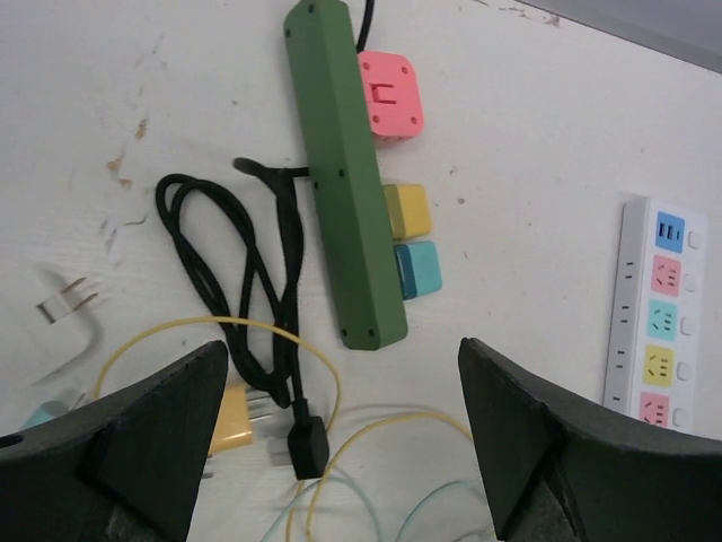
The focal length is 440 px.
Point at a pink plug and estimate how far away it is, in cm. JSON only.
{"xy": [392, 93], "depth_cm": 33.3}
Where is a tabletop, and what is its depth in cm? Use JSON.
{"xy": [542, 136], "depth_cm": 41.3}
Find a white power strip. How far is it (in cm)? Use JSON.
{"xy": [654, 311], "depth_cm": 39.7}
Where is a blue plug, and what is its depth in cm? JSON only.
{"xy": [417, 270], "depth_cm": 32.7}
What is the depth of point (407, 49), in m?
0.380
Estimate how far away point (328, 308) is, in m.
0.340
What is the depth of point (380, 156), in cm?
36.4
